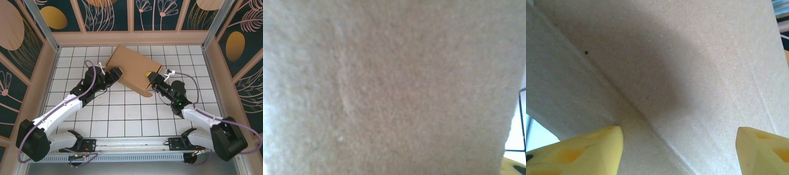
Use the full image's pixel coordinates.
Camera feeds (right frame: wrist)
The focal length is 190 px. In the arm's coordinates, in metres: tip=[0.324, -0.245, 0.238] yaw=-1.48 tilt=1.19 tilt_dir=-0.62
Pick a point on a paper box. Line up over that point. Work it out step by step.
Paper box: pixel (667, 74)
Going straight down, the gripper lands at: (660, 135)
Gap right in the picture ~ -0.004 m
Gap up in the picture ~ 0.032 m
Picture right, in the arm's axes = (cos(yaw), sin(yaw)) = (cos(-1.48), sin(-1.48)) = (0.091, -0.996)
Picture up, in the arm's axes = (-sin(yaw), cos(yaw)) = (0.996, 0.091)
Move = gap right * picture right + gap up * picture up = -0.004 * (0.091, -0.996) + 0.032 * (0.996, 0.091) = (0.032, 0.007) m
Goal = tip + move = (0.324, -0.245) + (0.032, 0.007) = (0.356, -0.238) m
Length of the move = sqrt(0.032**2 + 0.007**2) = 0.033 m
Lined up before moving (within 0.02 m)? 0.033 >= 0.02, so no
